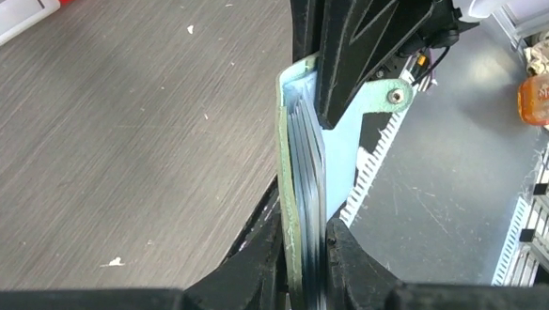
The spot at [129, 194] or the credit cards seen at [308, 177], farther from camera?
the spot at [129, 194]
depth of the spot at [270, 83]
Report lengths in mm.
545 mm
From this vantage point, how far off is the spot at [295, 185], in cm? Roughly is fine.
11 cm
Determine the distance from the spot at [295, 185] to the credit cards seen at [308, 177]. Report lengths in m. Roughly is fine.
0.01 m
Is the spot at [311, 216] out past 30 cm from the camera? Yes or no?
no
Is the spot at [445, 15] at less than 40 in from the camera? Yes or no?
yes
